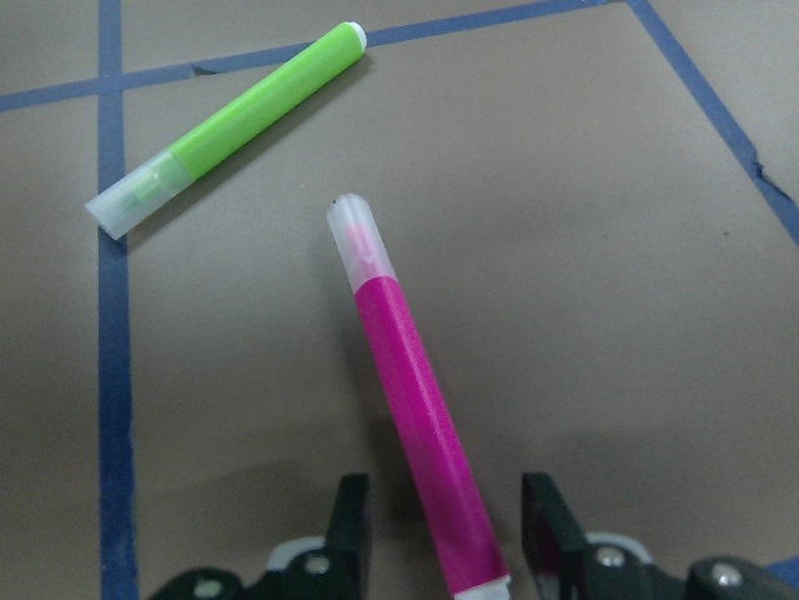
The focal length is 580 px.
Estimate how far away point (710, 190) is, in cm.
21.6
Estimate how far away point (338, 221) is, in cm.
20.0
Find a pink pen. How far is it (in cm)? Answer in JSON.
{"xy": [470, 556], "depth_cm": 14.6}
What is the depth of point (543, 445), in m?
0.172
